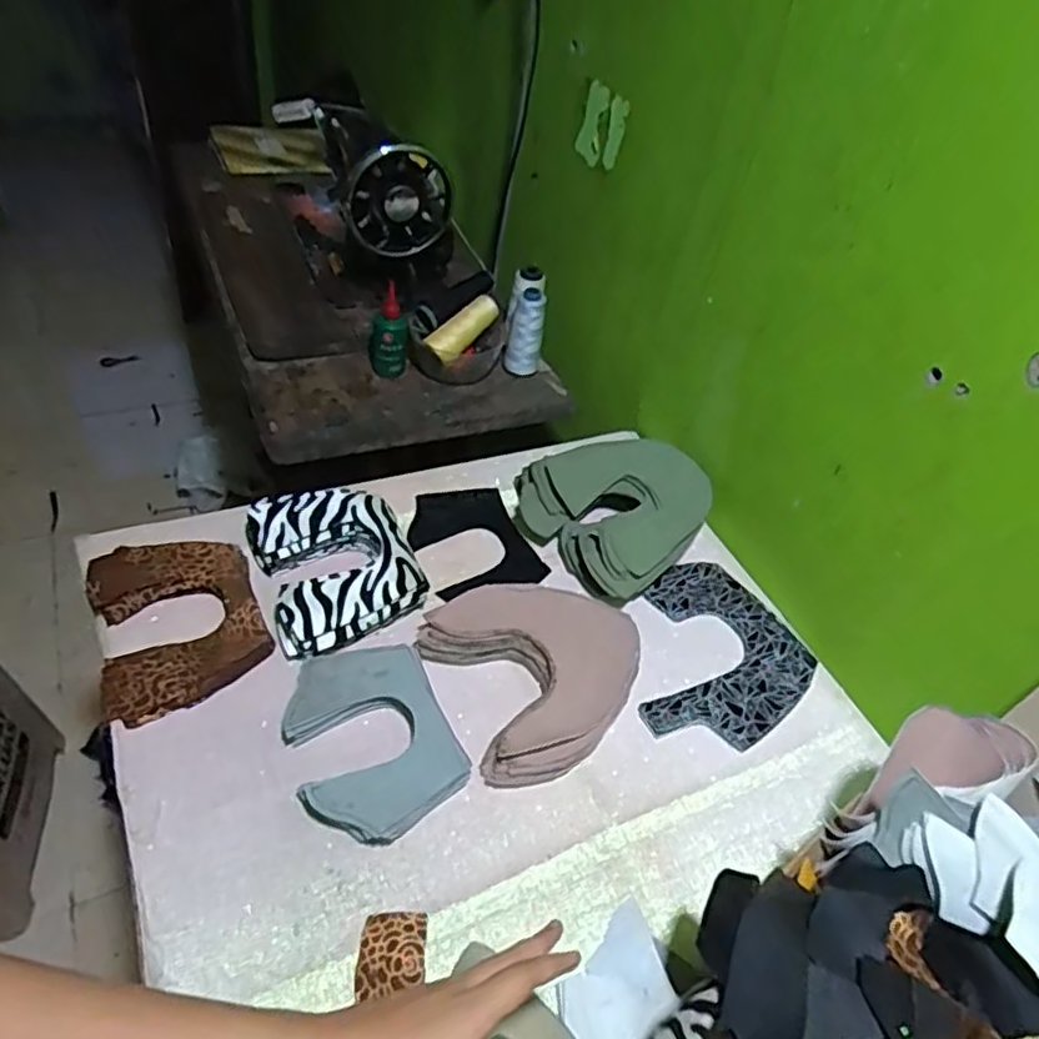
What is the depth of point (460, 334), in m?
0.936
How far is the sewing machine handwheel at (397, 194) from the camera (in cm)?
93.1
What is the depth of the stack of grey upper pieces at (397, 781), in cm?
59.2
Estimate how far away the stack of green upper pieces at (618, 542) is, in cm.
79.0
